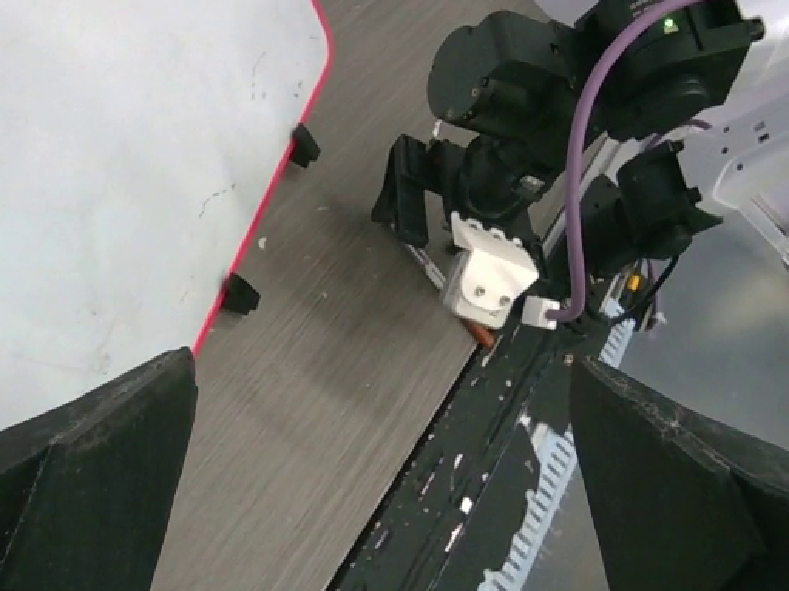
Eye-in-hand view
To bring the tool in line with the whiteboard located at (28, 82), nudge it left.
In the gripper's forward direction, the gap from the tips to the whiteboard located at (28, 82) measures 18.5 cm.
